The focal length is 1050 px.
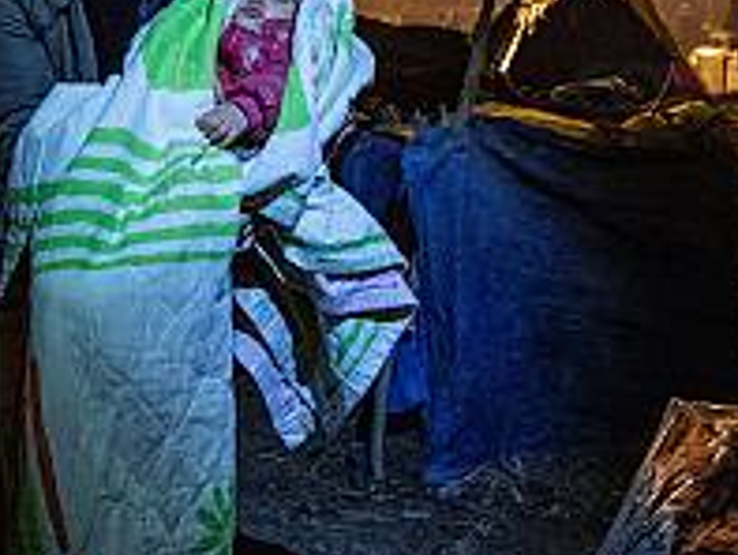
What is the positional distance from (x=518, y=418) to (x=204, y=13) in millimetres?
2572

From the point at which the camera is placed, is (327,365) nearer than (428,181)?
Yes

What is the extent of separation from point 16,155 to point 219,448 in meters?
0.75

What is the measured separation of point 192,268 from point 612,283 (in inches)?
101

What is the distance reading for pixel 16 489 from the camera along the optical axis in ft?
7.08

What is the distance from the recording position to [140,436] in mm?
2132

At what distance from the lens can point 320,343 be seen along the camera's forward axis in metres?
2.96

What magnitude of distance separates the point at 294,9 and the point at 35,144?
0.63m

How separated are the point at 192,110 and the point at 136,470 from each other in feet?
2.45

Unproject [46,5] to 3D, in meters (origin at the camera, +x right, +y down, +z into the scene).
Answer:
(-0.68, -0.58, 2.13)

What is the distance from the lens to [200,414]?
221 centimetres

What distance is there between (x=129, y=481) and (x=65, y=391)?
23 centimetres

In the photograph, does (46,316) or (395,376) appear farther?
(395,376)

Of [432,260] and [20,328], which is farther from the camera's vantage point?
[432,260]

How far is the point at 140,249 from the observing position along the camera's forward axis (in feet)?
6.76

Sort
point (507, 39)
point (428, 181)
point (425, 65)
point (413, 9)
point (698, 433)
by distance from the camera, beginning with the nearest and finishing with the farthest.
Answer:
point (698, 433)
point (428, 181)
point (425, 65)
point (507, 39)
point (413, 9)

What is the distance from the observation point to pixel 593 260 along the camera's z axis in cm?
435

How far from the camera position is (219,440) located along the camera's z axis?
2249 mm

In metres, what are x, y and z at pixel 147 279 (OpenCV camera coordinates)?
(-0.44, 0.01, 2.08)

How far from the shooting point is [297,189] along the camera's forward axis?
2.56 m

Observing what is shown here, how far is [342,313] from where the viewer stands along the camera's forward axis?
285 centimetres

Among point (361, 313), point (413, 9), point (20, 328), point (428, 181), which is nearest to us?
point (20, 328)

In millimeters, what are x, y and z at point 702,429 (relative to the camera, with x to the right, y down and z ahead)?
(484, 225, 1786)
